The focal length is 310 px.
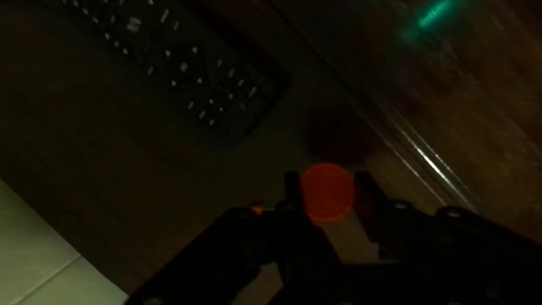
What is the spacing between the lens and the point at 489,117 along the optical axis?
21.0 centimetres

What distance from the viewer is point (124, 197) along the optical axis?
25.5 centimetres

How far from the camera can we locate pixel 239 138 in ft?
0.614

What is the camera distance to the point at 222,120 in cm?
18.3

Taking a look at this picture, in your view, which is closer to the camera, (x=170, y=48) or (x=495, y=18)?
(x=170, y=48)

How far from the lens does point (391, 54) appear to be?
201mm

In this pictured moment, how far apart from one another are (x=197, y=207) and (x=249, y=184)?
0.049 metres

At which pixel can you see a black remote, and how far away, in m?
(190,72), 0.176 m

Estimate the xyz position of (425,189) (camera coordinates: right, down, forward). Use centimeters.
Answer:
(10.2, 2.4, 20.6)

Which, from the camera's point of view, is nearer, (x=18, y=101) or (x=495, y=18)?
(x=495, y=18)

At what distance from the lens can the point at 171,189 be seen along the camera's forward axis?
24.2 cm

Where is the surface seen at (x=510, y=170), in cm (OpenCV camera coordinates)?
(16.3, 1.1, 21.2)

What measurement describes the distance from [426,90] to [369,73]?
4.2 cm

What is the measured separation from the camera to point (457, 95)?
209mm

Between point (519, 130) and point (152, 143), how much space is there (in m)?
0.262

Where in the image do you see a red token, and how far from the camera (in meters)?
(328,192), 0.172 meters

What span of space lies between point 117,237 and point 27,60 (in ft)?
0.515

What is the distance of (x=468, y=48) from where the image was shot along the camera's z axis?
8.27 inches

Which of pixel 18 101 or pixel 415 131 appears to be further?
pixel 18 101
